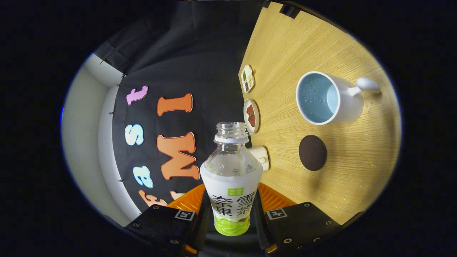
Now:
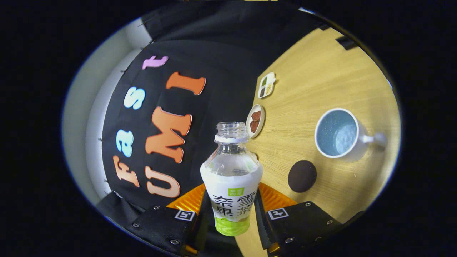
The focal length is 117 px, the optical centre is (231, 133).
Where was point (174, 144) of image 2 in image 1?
[187, 164]
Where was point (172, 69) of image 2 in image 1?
[156, 96]
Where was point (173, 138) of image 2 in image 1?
[184, 159]
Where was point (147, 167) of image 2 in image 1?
[172, 191]
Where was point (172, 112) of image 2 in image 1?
[173, 135]
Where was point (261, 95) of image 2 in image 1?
[247, 89]
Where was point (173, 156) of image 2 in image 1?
[190, 175]
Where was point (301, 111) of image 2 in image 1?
[285, 91]
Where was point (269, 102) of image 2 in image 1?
[256, 93]
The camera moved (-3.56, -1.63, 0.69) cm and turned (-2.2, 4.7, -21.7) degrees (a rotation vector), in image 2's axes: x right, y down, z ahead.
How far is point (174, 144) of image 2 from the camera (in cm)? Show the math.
In image 1: (187, 164)
Lens distortion: too large to triangulate
Depth: about 71.3 cm
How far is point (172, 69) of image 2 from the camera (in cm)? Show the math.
In image 1: (156, 96)
Lens distortion: too large to triangulate
Depth: about 73.2 cm
